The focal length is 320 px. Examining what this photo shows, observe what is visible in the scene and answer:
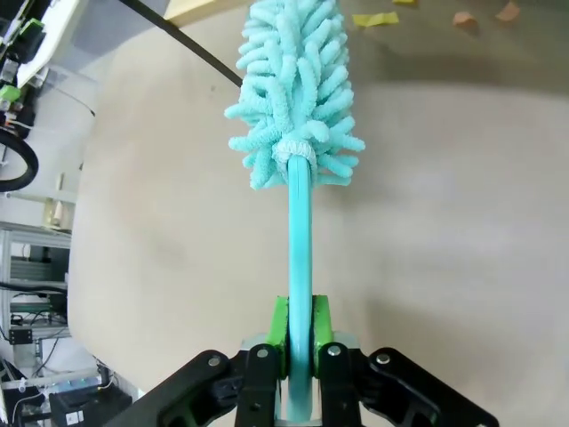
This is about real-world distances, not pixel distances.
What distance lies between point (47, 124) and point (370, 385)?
12.741 feet

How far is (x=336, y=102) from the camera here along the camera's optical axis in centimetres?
14.2

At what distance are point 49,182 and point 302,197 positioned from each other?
3.225m

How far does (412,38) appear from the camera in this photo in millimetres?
277

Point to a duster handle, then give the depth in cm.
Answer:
(300, 222), 13.1 cm

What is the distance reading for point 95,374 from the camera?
172.1 centimetres

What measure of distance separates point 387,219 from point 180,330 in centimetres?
27.4

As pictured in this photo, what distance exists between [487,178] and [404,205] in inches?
3.16

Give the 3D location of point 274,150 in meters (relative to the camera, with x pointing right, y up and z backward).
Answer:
(-0.004, 0.031, -0.142)

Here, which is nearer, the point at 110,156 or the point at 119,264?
the point at 119,264

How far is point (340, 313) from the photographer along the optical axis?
283 mm

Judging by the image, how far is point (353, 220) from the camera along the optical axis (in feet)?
0.945

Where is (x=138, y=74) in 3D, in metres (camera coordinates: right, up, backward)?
(-0.249, 0.253, -0.476)

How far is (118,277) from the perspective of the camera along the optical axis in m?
0.434

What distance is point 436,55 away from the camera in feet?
0.867

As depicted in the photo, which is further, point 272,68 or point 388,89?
point 388,89

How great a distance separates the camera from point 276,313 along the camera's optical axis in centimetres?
12.8
